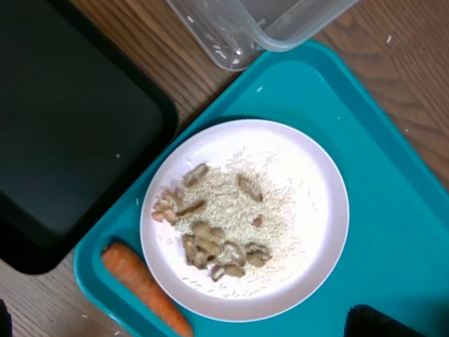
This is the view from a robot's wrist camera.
**Question:** Judging by the image, which way, down or up, should the plate near (262, 144) go to reach the teal tray near (421, 269)?
**Answer:** down

**Question:** Along the horizontal axis of the image, is the teal tray near (421, 269) left or right of the plate near (262, 144)?
**Answer:** right

**Question:** Is the plate near (262, 144) over 30 cm across? (Y/N)
**Answer:** N

